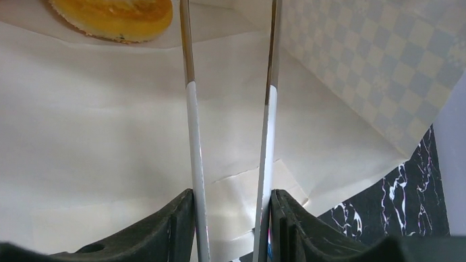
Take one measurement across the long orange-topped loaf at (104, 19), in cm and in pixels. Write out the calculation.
Actual size ≈ 8.4 cm
Opposite edges: (66, 19), (171, 19)
Apparent size = 171 - 66 = 105 px
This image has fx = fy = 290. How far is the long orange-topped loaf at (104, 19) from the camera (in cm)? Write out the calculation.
Depth = focal length · actual size / apparent size = 290 · 8.4 / 105 = 23.2 cm
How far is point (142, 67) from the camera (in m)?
0.273
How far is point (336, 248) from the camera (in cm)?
7.4
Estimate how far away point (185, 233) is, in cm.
12.6
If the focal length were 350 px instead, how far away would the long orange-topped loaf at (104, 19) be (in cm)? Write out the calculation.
Depth = focal length · actual size / apparent size = 350 · 8.4 / 105 = 28.0 cm
